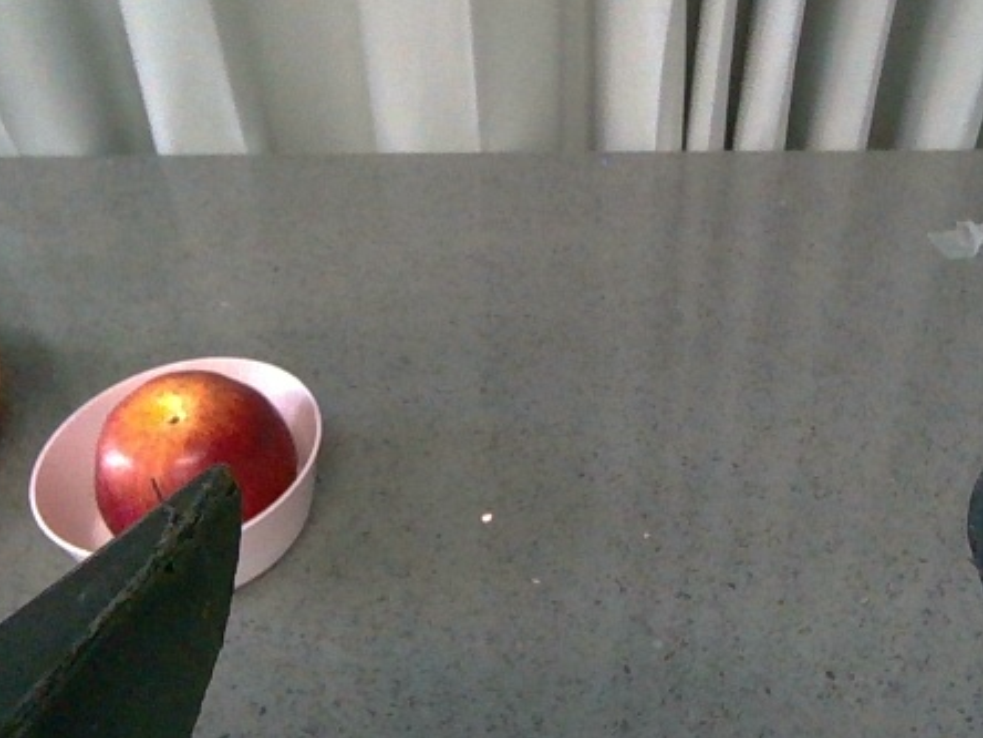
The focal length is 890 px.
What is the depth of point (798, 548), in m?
0.381
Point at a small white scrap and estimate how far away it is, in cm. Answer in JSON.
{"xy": [961, 242], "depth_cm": 60.2}
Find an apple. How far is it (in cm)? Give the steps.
Location: (184, 424)
Edges: (96, 459), (290, 436)
Span in the image = √((290 − 96)² + (459 − 436)²) = 195 px
True span ≈ 7.3 cm
Distance from the camera = focal length × true span / span in the image = 890 × 7.3 / 195 = 33.3 cm
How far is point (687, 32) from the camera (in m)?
0.659
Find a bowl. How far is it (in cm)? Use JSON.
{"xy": [60, 482], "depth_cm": 37.5}
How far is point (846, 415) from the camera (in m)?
0.452
